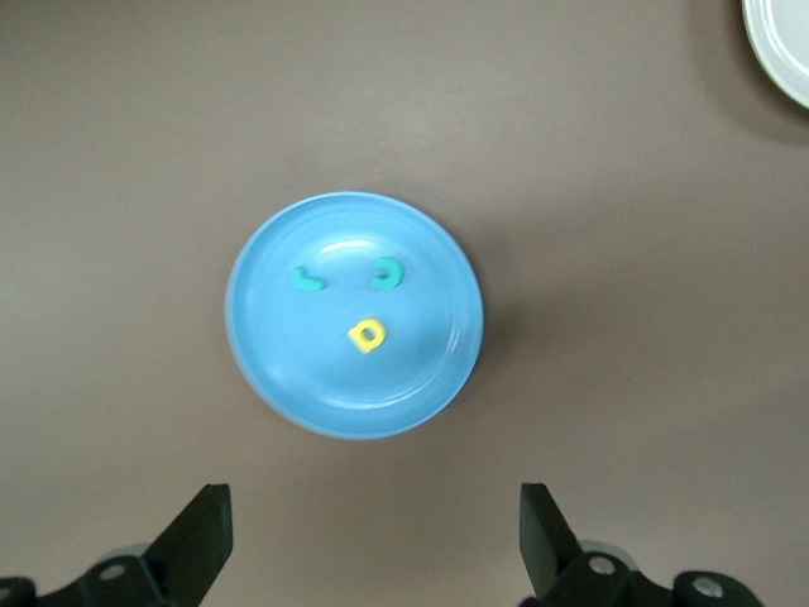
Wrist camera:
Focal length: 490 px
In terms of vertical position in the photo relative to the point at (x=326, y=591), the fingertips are further up.
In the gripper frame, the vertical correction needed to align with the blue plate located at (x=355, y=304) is 0.05 meters up.
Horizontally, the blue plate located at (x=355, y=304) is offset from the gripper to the left.
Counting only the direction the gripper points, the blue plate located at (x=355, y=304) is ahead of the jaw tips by 0.23 meters.
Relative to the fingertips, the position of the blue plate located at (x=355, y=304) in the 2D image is higher.
